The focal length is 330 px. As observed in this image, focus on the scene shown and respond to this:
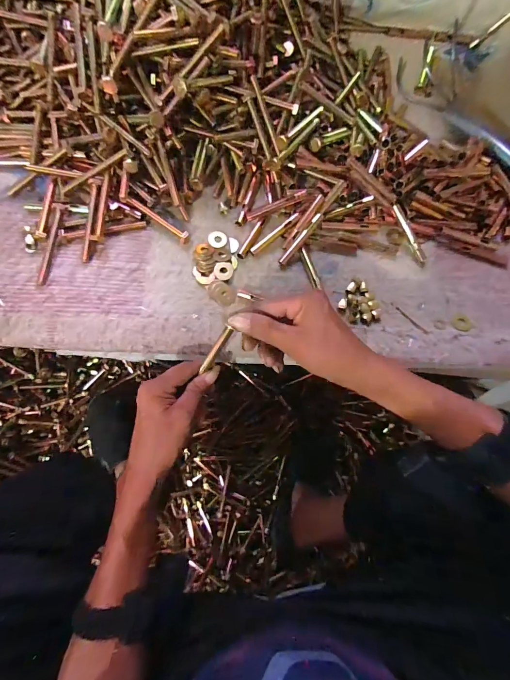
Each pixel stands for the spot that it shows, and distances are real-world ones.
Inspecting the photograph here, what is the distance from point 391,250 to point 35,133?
49.6cm

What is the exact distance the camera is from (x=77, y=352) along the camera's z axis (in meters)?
0.392

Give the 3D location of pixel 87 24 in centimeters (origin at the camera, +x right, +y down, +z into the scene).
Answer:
(-19.6, -36.7, 37.9)

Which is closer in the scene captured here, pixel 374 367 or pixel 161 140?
pixel 374 367

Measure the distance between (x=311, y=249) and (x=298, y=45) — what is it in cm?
29.2

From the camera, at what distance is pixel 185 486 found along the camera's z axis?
71.1 centimetres

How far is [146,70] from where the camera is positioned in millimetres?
395

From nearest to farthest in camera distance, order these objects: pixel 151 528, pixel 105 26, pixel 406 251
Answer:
pixel 151 528, pixel 105 26, pixel 406 251

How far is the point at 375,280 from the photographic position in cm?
44.3

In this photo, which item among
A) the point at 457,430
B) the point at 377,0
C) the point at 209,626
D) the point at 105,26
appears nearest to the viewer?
the point at 457,430

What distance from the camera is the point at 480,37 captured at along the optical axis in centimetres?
58.6

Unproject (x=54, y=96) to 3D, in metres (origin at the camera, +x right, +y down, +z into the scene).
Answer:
(-0.258, -0.313, 0.418)

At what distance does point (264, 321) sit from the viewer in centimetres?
30.8

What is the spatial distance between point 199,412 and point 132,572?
0.386 meters

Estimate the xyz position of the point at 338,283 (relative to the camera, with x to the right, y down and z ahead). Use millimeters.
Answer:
(113, -77, 443)

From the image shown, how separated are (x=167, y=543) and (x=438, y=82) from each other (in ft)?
3.290

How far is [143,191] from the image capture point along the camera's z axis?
0.435 metres

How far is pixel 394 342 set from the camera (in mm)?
404

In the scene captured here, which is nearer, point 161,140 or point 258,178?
point 161,140

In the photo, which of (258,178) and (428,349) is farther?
(258,178)

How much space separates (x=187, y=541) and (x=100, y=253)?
1.966 feet

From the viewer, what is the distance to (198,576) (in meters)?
0.670

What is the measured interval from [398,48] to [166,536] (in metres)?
1.007
